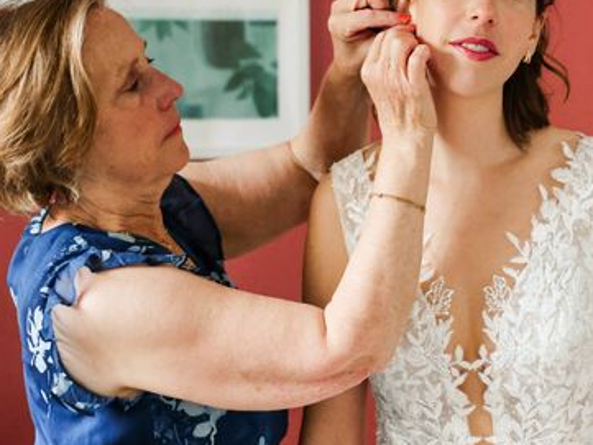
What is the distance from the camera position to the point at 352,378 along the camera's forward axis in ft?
4.55

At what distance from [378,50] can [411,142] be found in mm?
150

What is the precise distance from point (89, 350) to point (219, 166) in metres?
0.57

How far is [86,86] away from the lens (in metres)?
1.41

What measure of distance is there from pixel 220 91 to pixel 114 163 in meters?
1.10

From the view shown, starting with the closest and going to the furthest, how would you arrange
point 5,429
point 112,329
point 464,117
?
point 112,329, point 464,117, point 5,429

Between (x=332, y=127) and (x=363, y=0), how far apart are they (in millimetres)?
225

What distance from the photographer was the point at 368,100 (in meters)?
1.82

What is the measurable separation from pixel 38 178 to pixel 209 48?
1137 millimetres

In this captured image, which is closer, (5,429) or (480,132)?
(480,132)

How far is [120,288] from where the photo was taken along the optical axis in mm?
1361

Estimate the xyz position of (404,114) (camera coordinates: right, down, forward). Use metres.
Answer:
(0.13, -0.13, 1.42)

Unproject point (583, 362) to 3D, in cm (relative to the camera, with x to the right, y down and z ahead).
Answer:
(37, 18, 154)

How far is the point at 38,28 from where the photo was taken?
1421mm

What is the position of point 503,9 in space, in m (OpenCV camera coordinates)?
(0.27, -0.27, 1.54)

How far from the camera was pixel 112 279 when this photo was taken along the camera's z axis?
1371 millimetres

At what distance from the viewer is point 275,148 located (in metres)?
1.88

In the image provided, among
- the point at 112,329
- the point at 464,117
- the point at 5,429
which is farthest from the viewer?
the point at 5,429

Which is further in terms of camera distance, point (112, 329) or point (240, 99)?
point (240, 99)

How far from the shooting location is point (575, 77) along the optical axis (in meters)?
2.74

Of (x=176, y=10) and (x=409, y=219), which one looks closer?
(x=409, y=219)

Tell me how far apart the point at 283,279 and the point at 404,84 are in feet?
4.07

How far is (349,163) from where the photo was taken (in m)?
1.67
